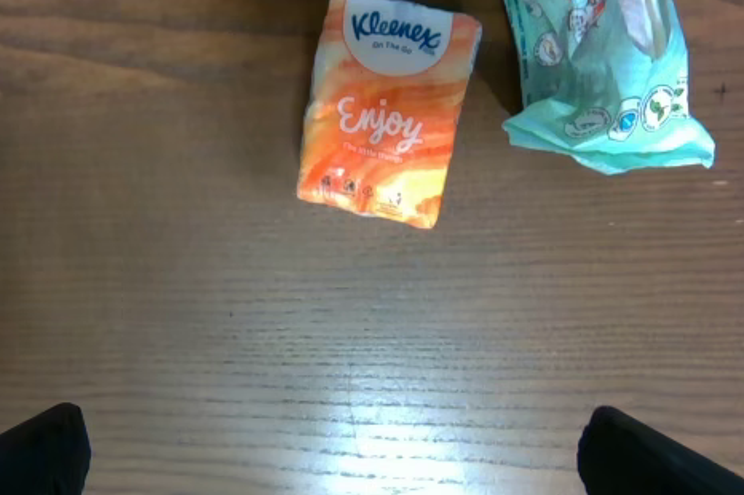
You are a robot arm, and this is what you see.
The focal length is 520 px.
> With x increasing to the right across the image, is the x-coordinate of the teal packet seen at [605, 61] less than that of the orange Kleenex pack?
no
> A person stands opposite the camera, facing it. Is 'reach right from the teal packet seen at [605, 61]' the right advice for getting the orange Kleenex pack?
yes
